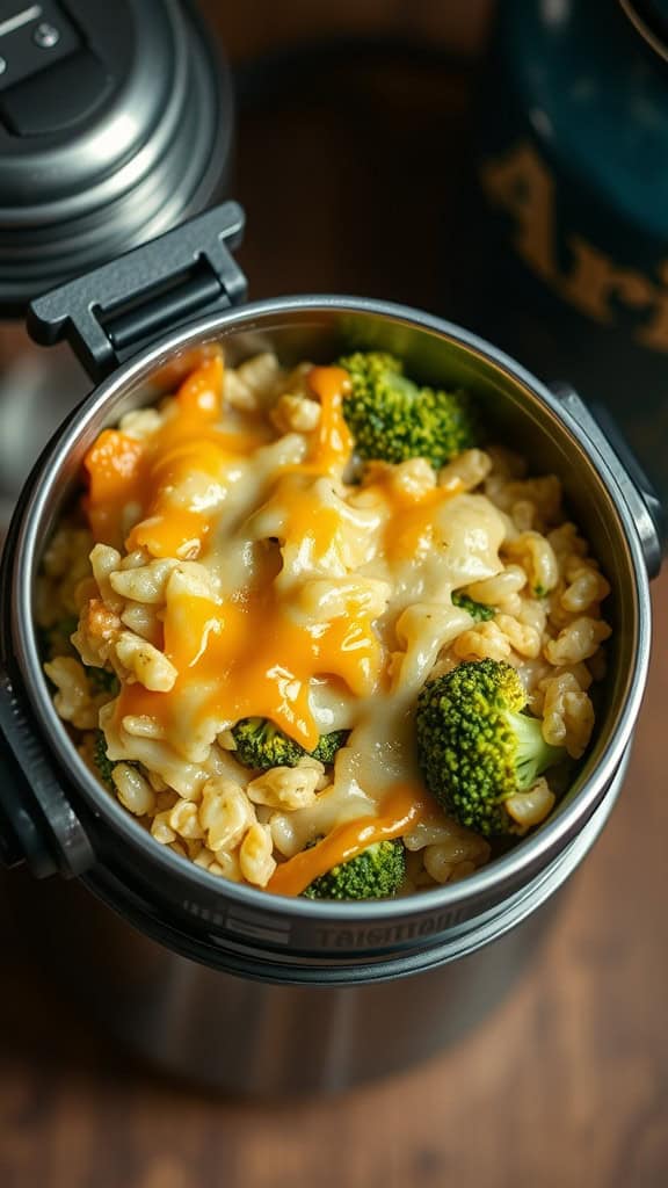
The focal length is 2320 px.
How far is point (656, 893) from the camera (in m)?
0.48
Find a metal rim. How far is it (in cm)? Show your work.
Position in the image: (122, 818)
Edge pixels: (111, 376), (521, 870)
Span in pixels = √((521 − 111)² + (870 − 376)²) = 642 px
Real span ≈ 9.7 cm
Depth = focal length × real span ÷ span in pixels = 2320 × 9.7 ÷ 642 = 35.1 cm
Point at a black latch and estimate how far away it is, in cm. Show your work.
Position in the image: (145, 292)
Edge pixels: (43, 345), (240, 240)
Span in pixels = √((240 − 43)² + (345 − 240)²) = 223 px
Real span ≈ 3.7 cm
Depth = focal length × real span ÷ span in pixels = 2320 × 3.7 ÷ 223 = 38.5 cm
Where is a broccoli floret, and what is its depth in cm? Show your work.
Position in the image: (479, 743)
Edge pixels: (470, 661), (491, 835)
Span in pixels = √((491 − 470)² + (835 − 661)²) = 175 px
Real span ≈ 2.7 cm
Depth = focal length × real span ÷ span in pixels = 2320 × 2.7 ÷ 175 = 35.8 cm
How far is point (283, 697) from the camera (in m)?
0.36
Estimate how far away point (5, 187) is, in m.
0.41
